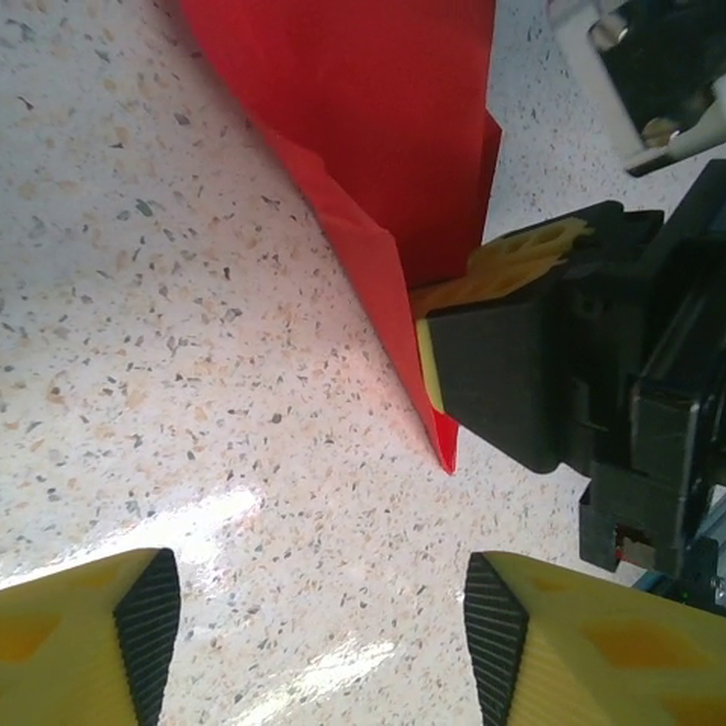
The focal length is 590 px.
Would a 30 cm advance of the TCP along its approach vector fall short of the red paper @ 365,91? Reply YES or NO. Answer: NO.
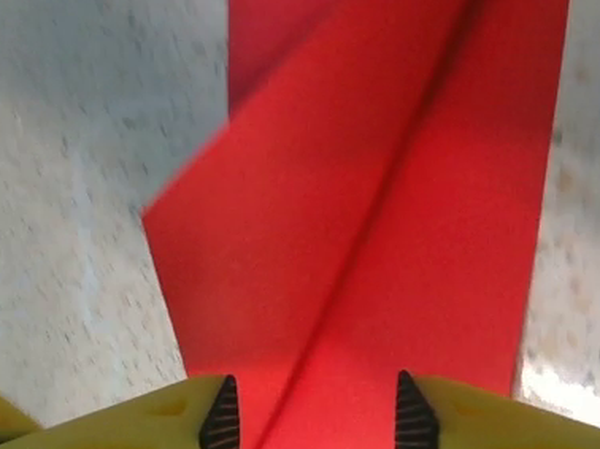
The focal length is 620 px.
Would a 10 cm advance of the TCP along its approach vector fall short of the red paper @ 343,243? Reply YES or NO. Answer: NO.
